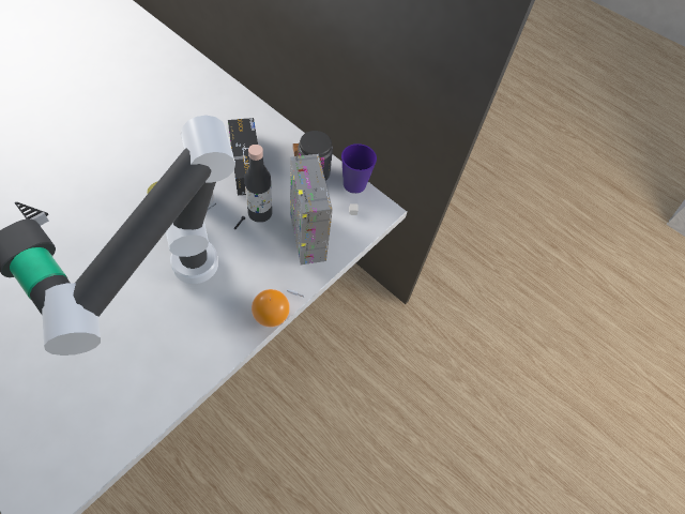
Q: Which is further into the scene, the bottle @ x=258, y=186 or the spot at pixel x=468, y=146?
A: spot at pixel x=468, y=146
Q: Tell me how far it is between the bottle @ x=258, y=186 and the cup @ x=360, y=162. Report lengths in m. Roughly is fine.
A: 0.3
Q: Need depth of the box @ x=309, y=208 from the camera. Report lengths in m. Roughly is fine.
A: 1.1
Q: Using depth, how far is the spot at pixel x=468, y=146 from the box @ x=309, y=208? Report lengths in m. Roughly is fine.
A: 0.5
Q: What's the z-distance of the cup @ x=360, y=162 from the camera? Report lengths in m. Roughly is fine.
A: 1.4
